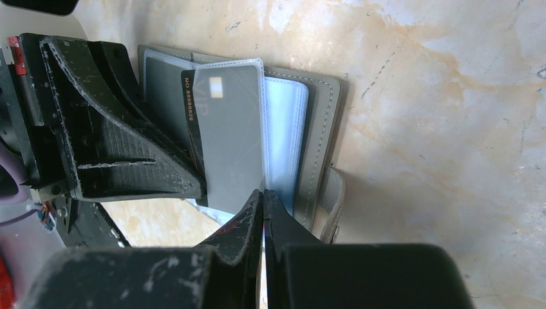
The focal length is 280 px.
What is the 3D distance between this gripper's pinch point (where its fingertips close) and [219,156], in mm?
41

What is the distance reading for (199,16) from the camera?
17.2 cm

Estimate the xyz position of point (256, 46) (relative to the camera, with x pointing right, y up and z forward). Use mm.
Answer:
(-9, 59, 150)

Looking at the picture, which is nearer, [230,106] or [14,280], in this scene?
[230,106]

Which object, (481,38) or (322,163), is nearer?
(481,38)

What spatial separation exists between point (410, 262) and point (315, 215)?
0.382 ft

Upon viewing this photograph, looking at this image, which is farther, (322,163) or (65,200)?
(65,200)

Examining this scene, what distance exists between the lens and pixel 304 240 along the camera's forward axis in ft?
0.267

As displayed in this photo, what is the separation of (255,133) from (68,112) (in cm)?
11.9

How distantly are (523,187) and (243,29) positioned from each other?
143 millimetres

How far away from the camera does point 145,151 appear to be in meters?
0.180

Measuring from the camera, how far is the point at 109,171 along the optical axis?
189 millimetres

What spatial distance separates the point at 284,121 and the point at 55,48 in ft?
0.453

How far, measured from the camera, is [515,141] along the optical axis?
3.67 inches

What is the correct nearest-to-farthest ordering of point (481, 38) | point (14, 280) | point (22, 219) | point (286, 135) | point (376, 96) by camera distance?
point (481, 38) < point (376, 96) < point (286, 135) < point (22, 219) < point (14, 280)

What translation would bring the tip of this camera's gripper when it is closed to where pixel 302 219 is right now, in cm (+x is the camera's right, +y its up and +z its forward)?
(2.0, -1.3, 0.0)

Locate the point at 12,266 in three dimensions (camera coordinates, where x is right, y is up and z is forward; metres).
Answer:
(-0.563, -0.237, 0.596)

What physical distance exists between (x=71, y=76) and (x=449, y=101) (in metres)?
0.194

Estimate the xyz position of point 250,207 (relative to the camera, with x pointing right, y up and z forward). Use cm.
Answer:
(-0.9, -2.1, 11.4)

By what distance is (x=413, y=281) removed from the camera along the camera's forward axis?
31mm

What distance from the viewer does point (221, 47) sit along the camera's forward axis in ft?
0.541

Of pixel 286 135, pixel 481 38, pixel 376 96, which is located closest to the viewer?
pixel 481 38

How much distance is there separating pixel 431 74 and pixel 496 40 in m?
0.021

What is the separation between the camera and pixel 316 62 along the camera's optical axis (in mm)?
131

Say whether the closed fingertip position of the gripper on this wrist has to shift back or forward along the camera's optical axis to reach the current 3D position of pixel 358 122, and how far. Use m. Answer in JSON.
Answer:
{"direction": "back", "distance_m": 0.025}

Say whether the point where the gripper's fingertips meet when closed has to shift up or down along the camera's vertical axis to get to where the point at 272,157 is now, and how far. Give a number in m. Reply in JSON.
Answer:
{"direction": "up", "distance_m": 0.020}

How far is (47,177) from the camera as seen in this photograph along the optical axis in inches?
6.82
